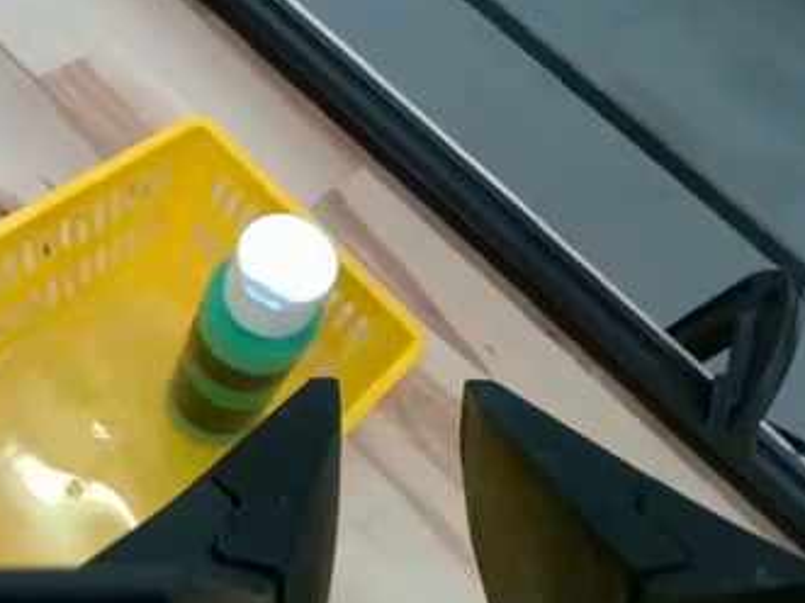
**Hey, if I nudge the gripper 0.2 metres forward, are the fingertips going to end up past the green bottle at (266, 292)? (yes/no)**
yes

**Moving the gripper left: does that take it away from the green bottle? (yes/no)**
no

